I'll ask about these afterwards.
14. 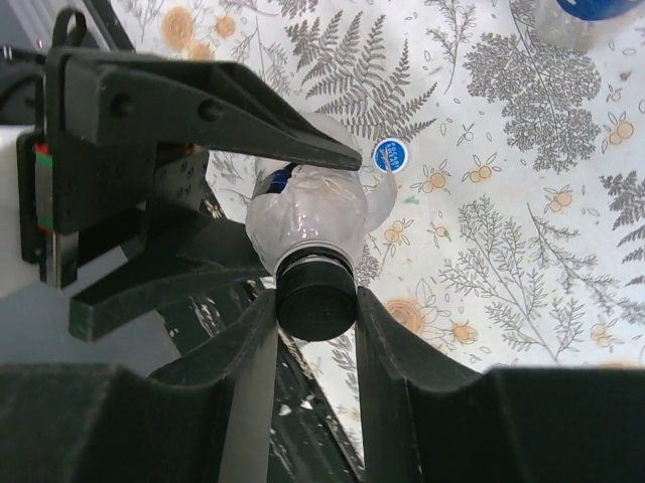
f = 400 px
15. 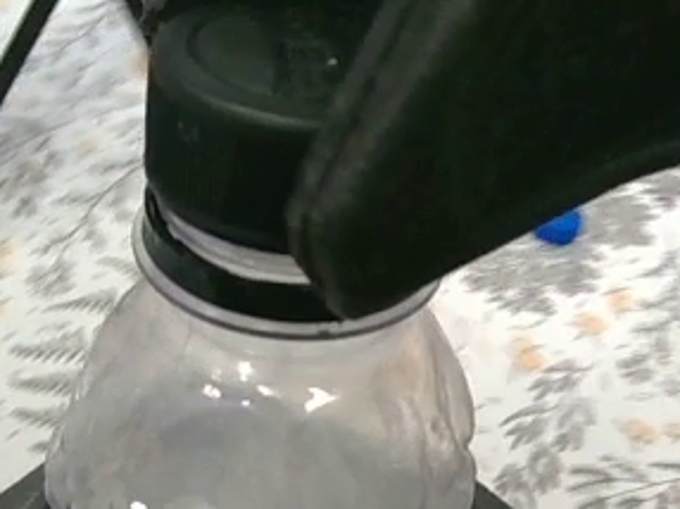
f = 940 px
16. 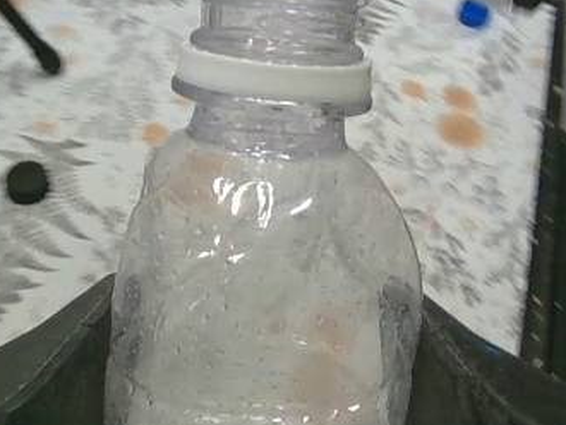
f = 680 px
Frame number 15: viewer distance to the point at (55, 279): 46 cm.
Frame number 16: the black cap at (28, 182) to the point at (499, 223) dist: 33 cm.
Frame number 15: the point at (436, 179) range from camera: 7 cm.
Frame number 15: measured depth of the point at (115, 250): 48 cm.
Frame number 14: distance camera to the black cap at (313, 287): 13 cm.
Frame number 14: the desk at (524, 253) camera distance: 31 cm.
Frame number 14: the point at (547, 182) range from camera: 30 cm.
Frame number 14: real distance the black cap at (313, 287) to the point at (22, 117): 12 cm.
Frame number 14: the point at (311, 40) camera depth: 35 cm.
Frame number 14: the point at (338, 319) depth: 14 cm.
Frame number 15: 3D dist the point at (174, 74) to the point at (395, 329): 3 cm.
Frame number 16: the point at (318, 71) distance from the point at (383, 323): 4 cm.
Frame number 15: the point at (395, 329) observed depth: 10 cm.
